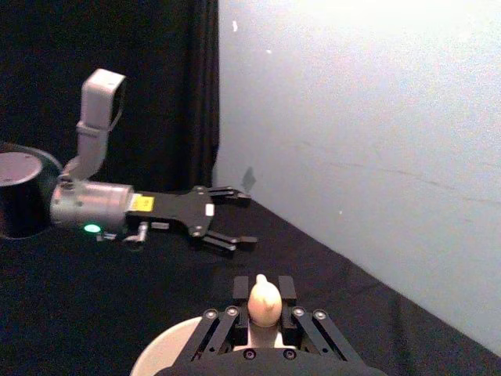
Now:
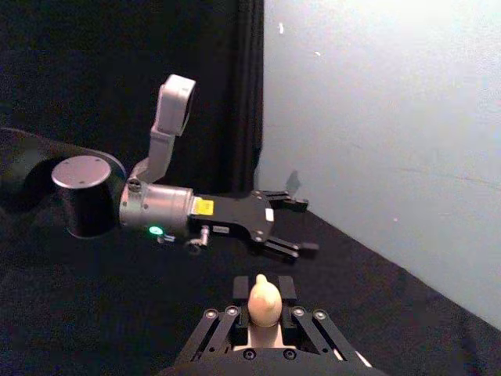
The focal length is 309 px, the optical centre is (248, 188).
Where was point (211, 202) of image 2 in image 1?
[151, 198]
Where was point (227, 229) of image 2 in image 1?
[167, 225]
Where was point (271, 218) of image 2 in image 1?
[211, 214]
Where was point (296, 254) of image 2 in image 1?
[233, 248]
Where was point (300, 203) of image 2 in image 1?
[243, 198]
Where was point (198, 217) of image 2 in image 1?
[136, 213]
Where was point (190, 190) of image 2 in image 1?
[128, 187]
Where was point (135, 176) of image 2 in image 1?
[66, 173]
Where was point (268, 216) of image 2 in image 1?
[208, 211]
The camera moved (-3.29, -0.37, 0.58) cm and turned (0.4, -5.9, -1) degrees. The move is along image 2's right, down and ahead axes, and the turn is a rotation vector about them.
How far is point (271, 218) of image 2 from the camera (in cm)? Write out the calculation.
Same point in image 1: (211, 214)
Lens distortion: small
Without the rotation = (211, 214) rotated by (-0.4, 5.9, 1) degrees = (243, 216)
Disparity in x = 243 - 271 = -28 px
Pixels from centre = 243 - 248 = -5 px
Depth = (focal length * move right - pixels from centre * move ahead) / disparity = (309 * (-3.29) - (-5) * 0.58) / (-28) = (-1016.61 - (-2.9)) / (-28) = -1013.71 / (-28) = 36.2 cm
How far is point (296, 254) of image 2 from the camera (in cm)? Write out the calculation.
Same point in image 1: (233, 248)
Lens distortion: small
Without the rotation = (233, 248) rotated by (-0.4, 5.9, 1) degrees = (264, 250)
Disparity in x = 264 - 296 = -32 px
Pixels from centre = 264 - 248 = 16 px
Depth = (focal length * move right - pixels from centre * move ahead) / disparity = (309 * (-3.29) - 16 * 0.58) / (-32) = (-1016.61 - 9.28) / (-32) = -1025.89 / (-32) = 32.1 cm
